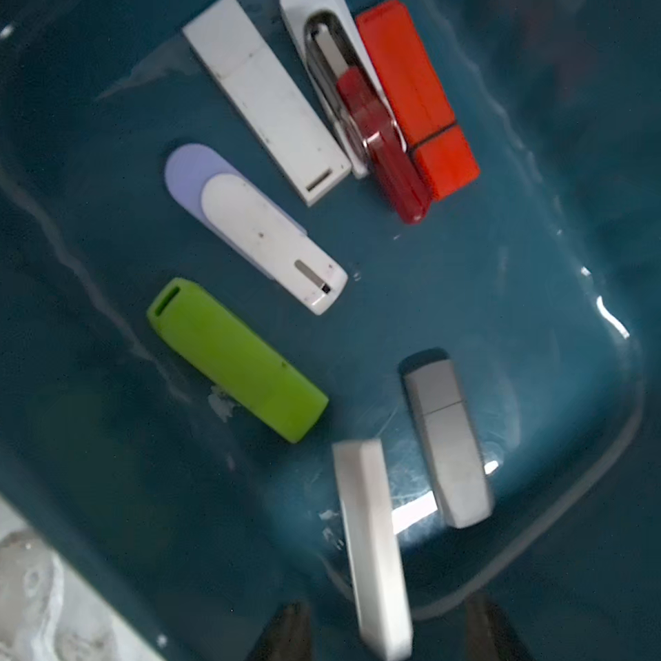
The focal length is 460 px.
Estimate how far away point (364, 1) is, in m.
0.143
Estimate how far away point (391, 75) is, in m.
0.142
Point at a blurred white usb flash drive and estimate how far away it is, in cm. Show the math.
Location: (373, 548)
Opposite edges: (347, 556), (399, 548)
Apparent size = √((399 - 347)² + (556 - 548)²) = 53 px
Real size ≈ 1.5 cm
Distance = focal length · real size / apparent size = 460 · 1.5 / 53 = 13.0 cm
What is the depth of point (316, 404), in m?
0.149
